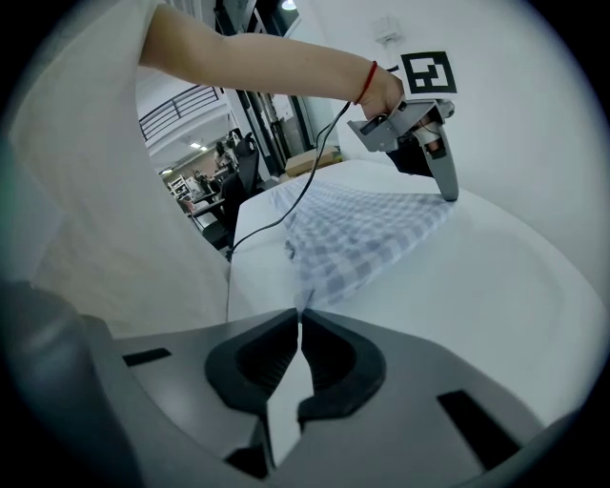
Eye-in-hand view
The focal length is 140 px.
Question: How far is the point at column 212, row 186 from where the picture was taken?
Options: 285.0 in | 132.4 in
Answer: 132.4 in

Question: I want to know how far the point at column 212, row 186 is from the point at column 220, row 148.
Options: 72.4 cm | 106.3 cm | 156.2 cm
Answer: 106.3 cm

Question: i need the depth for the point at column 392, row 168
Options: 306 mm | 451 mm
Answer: 451 mm

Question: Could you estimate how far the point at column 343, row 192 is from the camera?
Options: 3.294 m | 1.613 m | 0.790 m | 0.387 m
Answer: 0.387 m

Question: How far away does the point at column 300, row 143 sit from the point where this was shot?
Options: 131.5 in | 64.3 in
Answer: 64.3 in

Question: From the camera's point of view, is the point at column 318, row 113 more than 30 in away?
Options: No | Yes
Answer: Yes

